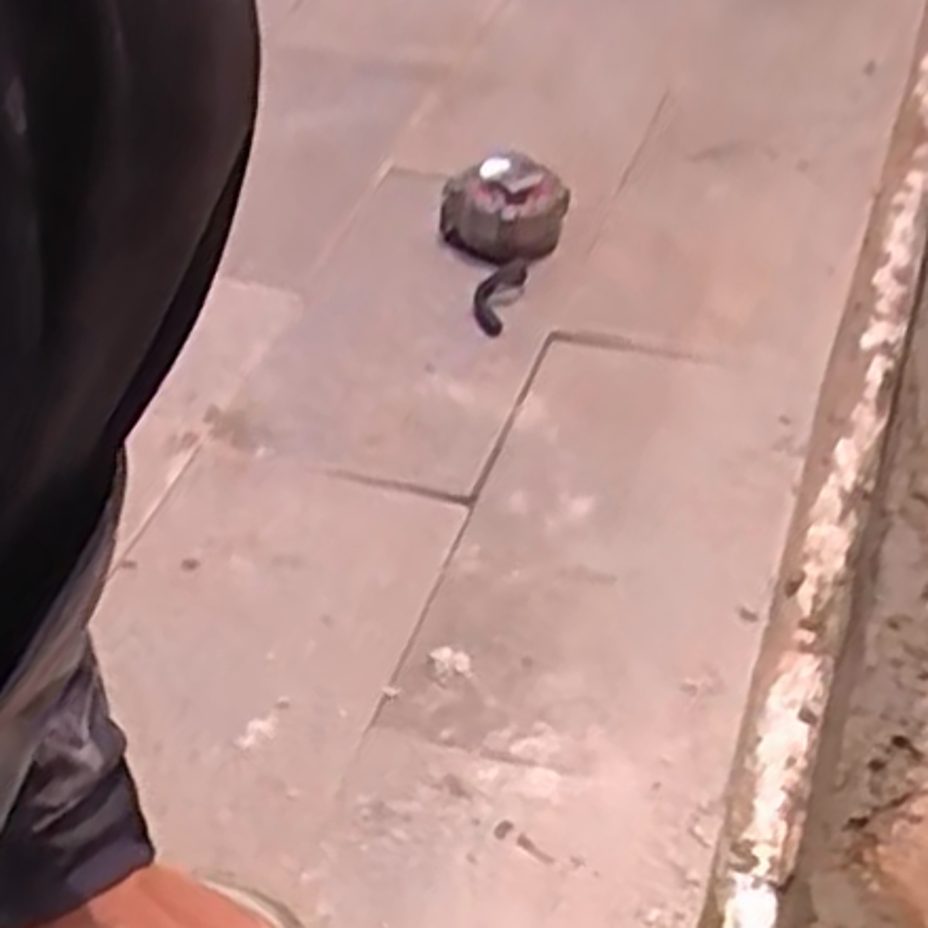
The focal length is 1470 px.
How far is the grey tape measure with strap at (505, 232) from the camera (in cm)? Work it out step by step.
Edge pixels: (564, 181), (475, 320)
Real size ≈ 9.6 cm
Size in pixels = √((564 − 475)² + (320 − 181)²) = 165 px
Distance = focal length × real size / size in pixels = 1470 × 9.6 / 165 = 85.5 cm
